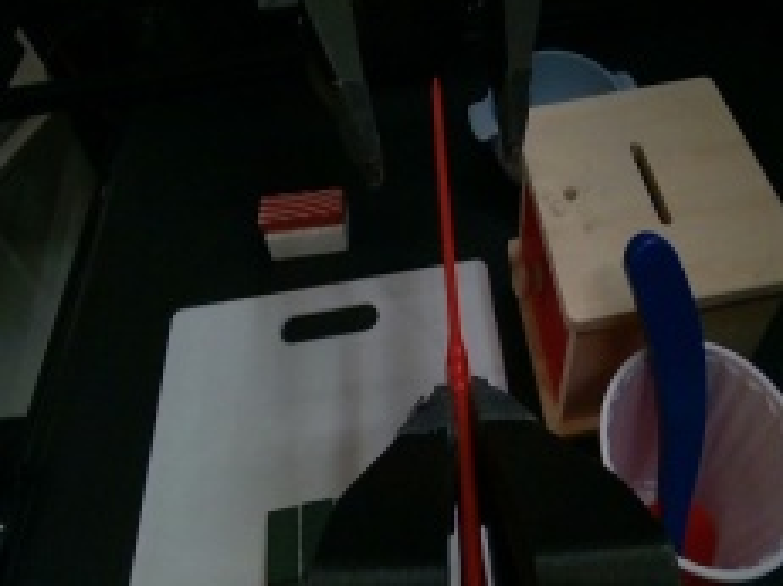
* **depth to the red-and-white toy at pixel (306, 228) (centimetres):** 46.7
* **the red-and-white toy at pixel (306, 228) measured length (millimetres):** 77
